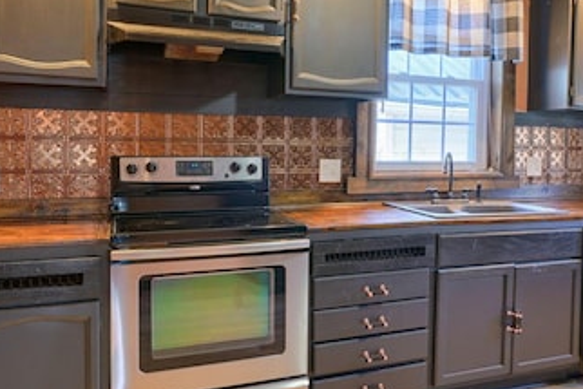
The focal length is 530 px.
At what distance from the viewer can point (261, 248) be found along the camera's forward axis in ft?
6.93

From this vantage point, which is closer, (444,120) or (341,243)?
(341,243)

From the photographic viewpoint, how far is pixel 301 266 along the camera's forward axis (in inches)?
86.2

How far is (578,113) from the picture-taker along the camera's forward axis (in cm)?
341

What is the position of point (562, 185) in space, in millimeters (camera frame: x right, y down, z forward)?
(1790, -65, 3445)

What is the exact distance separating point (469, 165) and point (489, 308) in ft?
3.44

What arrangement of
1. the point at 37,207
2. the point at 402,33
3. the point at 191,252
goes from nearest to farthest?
1. the point at 191,252
2. the point at 37,207
3. the point at 402,33

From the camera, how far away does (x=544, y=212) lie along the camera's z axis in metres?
2.71

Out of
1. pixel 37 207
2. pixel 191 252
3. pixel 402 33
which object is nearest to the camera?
pixel 191 252

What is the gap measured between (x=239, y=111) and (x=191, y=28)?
1.75 ft

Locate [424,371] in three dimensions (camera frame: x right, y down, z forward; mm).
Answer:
(612, 803, 2459)

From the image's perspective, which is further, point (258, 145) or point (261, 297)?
point (258, 145)

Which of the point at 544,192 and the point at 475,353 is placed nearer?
the point at 475,353

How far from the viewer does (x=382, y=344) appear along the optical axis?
2375mm

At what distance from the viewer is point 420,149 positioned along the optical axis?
125 inches

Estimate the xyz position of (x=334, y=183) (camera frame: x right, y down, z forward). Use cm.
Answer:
(24, -7, 289)

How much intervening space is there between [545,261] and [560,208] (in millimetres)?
443

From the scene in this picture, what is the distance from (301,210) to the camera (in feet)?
8.88

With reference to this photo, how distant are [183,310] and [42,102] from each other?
112 centimetres

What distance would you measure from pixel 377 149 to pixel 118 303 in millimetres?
1682

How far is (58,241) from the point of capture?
1.88m

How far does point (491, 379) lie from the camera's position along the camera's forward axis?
2.60 m

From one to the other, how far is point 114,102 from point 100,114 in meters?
0.09
